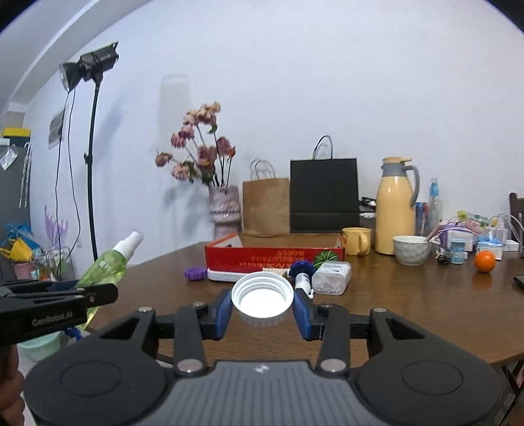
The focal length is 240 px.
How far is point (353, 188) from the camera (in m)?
0.811
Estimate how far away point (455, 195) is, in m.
0.783
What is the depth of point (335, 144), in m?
0.908
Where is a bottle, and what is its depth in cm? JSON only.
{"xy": [108, 268], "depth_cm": 20.0}
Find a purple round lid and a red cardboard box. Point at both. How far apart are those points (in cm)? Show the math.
Purple round lid: pixel (199, 272), depth ≈ 53.8 cm
Red cardboard box: pixel (244, 253), depth ≈ 55.9 cm
Gap in the image plane ≈ 11.1 cm
Depth gap = 55.9 - 53.8 = 2.1 cm
Total distance = √(gap in the image plane² + depth gap²) = √(11.1² + 2.1²) = 11.3 cm
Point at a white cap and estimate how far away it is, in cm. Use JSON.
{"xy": [126, 247], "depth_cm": 22.7}
